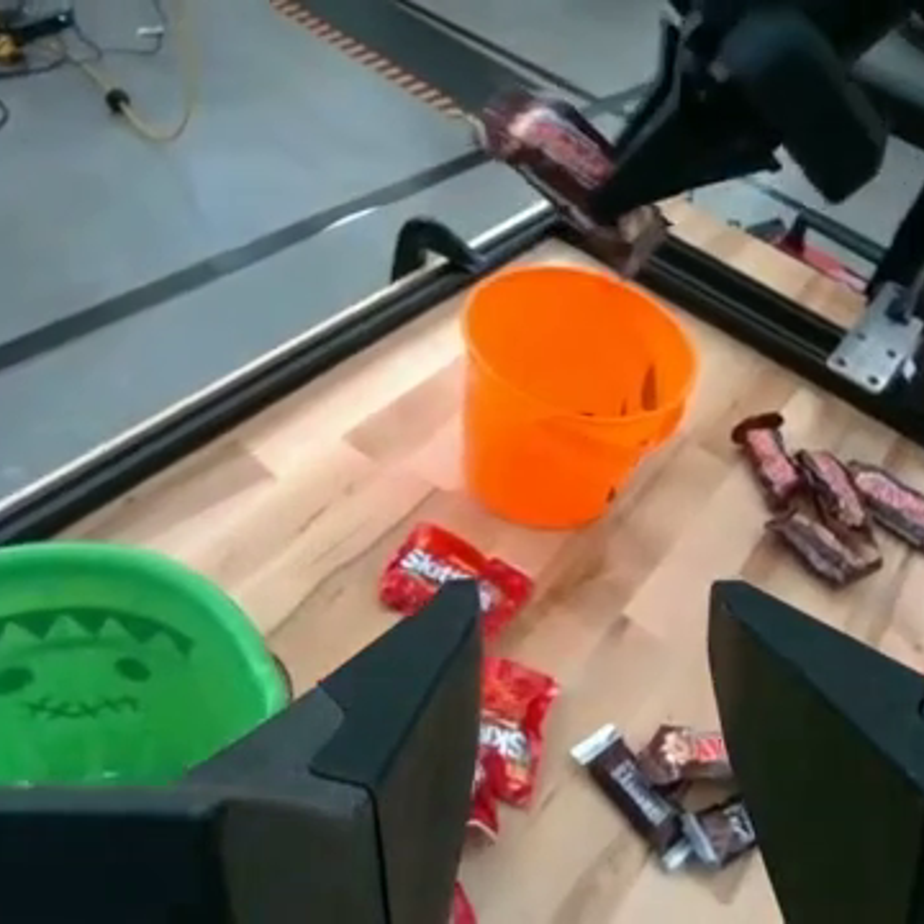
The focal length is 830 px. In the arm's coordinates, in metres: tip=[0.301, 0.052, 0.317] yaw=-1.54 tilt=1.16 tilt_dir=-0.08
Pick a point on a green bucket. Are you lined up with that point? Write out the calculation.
Green bucket: at (57, 663)
Where the gripper would land, going straight down: below the picture
Offset right in the picture: about -0.150 m
Offset up in the picture: about 0.124 m
Picture right, in the arm's axes = (cos(yaw), sin(yaw)) = (cos(-1.54), sin(-1.54)) = (0.031, -1.000)
Picture up, in the arm's axes = (-sin(yaw), cos(yaw)) = (1.000, 0.031)
Move = offset right * picture right + offset up * picture up = -0.150 * (0.031, -1.000) + 0.124 * (1.000, 0.031) = (0.119, 0.154) m
Goal = tip + move = (0.301, 0.052) + (0.119, 0.154) = (0.420, 0.206) m
Length of the move = sqrt(0.119^2 + 0.154^2) = 0.195 m
Lined up (within 0.02 m)? 0.195 >= 0.02, so no
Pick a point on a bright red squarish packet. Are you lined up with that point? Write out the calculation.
Bright red squarish packet: at (519, 691)
Where the gripper would land, going straight down: below the picture
Offset right in the picture: about 0.059 m
Offset up in the picture: about 0.173 m
Picture right, in the arm's axes = (cos(yaw), sin(yaw)) = (cos(-1.54), sin(-1.54)) = (0.031, -1.000)
Picture up, in the arm's axes = (-sin(yaw), cos(yaw)) = (1.000, 0.031)
Move = offset right * picture right + offset up * picture up = 0.059 * (0.031, -1.000) + 0.173 * (1.000, 0.031) = (0.175, -0.054) m
Goal = tip + move = (0.301, 0.052) + (0.175, -0.054) = (0.476, -0.002) m
Length of the move = sqrt(0.175^2 + (-0.054)^2) = 0.183 m
Lined up (within 0.02 m)? 0.183 >= 0.02, so no
